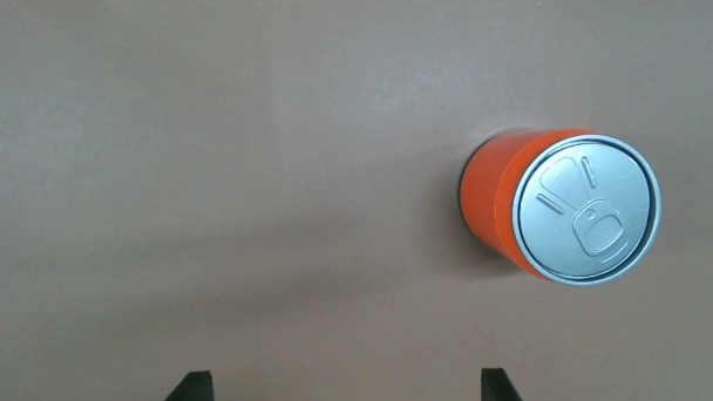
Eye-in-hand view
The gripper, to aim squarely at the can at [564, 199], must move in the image up.
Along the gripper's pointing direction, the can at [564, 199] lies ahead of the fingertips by 32.4 centimeters.
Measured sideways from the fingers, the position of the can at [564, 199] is 21.3 centimeters right.
